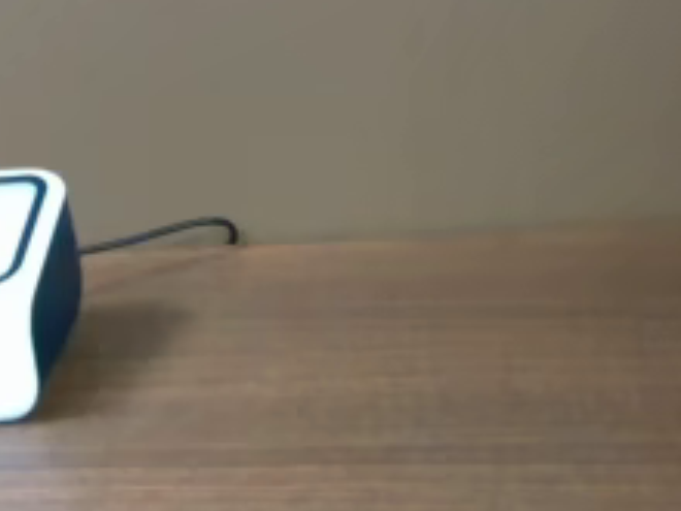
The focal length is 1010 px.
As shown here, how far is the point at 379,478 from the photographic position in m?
0.416

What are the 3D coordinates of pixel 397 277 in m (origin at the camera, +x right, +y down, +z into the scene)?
(0.033, 0.012, 0.585)

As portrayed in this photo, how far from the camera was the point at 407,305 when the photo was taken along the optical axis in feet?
1.811

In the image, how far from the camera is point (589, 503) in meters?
0.390

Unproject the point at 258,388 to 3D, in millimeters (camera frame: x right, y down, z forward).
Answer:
(-40, 64, 489)

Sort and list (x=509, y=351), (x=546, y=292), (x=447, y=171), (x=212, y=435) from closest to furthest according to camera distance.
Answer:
(x=212, y=435), (x=509, y=351), (x=546, y=292), (x=447, y=171)

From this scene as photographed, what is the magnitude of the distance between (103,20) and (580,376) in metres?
0.340

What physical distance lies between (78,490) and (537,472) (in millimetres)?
193

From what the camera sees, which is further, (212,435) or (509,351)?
(509,351)

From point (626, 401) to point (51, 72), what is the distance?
0.384 meters

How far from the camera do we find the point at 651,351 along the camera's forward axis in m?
0.486

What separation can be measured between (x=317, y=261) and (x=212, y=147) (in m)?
0.097

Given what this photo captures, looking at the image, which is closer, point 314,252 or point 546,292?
point 546,292

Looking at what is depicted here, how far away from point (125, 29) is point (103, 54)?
0.069 feet

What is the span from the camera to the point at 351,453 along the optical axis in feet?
1.424

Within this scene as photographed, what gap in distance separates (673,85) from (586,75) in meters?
0.051

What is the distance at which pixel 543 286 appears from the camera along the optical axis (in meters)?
0.556

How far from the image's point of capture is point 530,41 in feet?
1.904

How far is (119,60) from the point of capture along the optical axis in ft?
1.971

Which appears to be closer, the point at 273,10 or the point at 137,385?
the point at 137,385

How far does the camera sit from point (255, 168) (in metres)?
0.626

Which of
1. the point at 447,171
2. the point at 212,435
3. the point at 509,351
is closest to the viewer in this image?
the point at 212,435

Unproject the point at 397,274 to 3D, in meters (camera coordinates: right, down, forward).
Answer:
(0.034, 0.011, 0.590)
